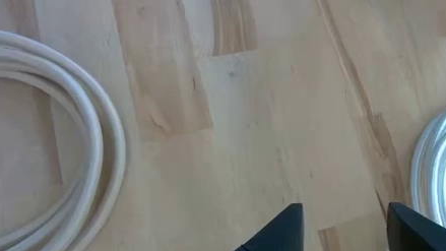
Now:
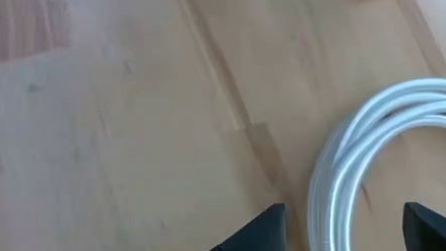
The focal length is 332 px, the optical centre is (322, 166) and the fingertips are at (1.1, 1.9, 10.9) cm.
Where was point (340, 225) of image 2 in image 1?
[439, 191]
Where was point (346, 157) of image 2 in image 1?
[440, 142]
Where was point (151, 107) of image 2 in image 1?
[306, 96]
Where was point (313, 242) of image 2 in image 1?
[416, 199]
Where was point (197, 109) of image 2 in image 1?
[336, 99]
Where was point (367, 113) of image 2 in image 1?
out of view
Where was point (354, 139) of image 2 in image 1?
[445, 131]
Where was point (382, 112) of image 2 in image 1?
out of view
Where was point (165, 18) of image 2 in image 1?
[316, 37]
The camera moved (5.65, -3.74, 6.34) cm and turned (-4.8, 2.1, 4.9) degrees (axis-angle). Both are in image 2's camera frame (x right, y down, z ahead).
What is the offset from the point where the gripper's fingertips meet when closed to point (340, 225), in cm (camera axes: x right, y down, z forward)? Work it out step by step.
Match in image 1: (439, 191)
Lens distortion: small
With the camera's turn undone = (439, 191) rotated by (4.8, -2.1, -4.9) degrees = (426, 154)
Shift in x = 426 - 340 = 86 px
Pixels from centre = 426 - 322 = 104 px
Depth = (focal length * move right - pixels from centre * move ahead) / shift = (332 * 5.65 - 104 * 6.34) / 86 = (1875.8 - 659.36) / 86 = 1216.44 / 86 = 14.1 cm
Right of the camera = (x - centre x) * depth / focal length = (340 - 322) * 14.1 / 332 = 0.8 cm
Down from the camera = (y - centre y) * depth / focal length = (225 - 166) * 14.1 / 332 = 2.5 cm
From the fingertips = (right, down, depth) - fingertips = (0.8, 2.5, 14.1) - (1.1, 1.9, 10.9) = (-0.3, 0.6, 3.2) cm
Would the fingertips close on that exact spot? no
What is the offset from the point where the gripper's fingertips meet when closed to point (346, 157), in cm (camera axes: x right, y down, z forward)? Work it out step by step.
Match in image 1: (440, 142)
Lens distortion: small
With the camera's turn undone = (440, 142) rotated by (4.8, -2.1, -4.9) degrees = (424, 105)
Shift in x = 424 - 346 = 78 px
Pixels from centre = 424 - 322 = 102 px
Depth = (focal length * move right - pixels from centre * move ahead) / shift = (332 * 5.65 - 102 * 6.34) / 78 = (1875.8 - 646.68) / 78 = 1229.12 / 78 = 15.8 cm
Right of the camera = (x - centre x) * depth / focal length = (346 - 322) * 15.8 / 332 = 1.1 cm
Down from the camera = (y - centre y) * depth / focal length = (157 - 166) * 15.8 / 332 = -0.4 cm
From the fingertips = (right, down, depth) - fingertips = (1.1, -0.4, 15.8) - (1.1, 1.9, 10.9) = (0.0, -2.3, 4.9) cm
Would the fingertips close on that exact spot? no
